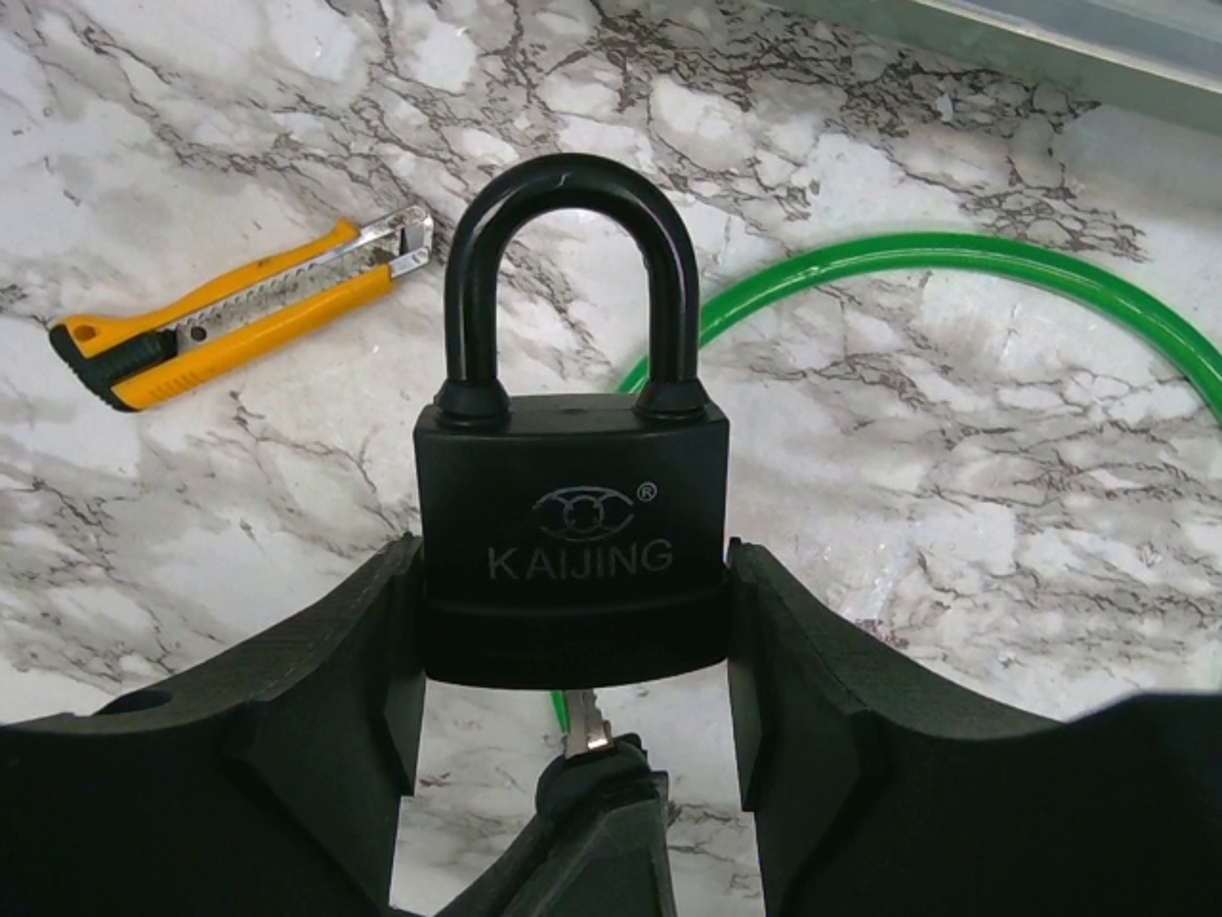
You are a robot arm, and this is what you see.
Sweeping your eyes right to left across the picture, which one do you see second, the bright green plastic tube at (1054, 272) or the black KAIJING padlock? the black KAIJING padlock
To close the gap between the shackle and the bright green plastic tube by moving only the shackle, which way should the arm slide it in the image, right or left? right
A helper must lay a rope straight from the camera to one object. Which requires the longest rope, the black KAIJING padlock or the bright green plastic tube? the bright green plastic tube
Starting at the camera, which would the arm touch after the shorter straight move, the black KAIJING padlock or the bright green plastic tube? the black KAIJING padlock
